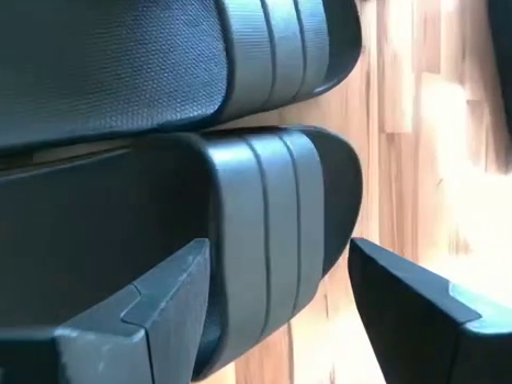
Sideways, where's the black slide located at (30, 70) compared to the fingertips, in m? A rough figure will do.
Answer: left 0.08 metres
To aim straight at the black slide located at (30, 70), how far up or down in the gripper frame should the gripper travel, in m? A rough figure will do.
Answer: up 0.05 metres
What forward advance puts the fingertips level with the black slide located at (30, 70), in m? A rough figure will do.
Answer: approx. 0.03 metres
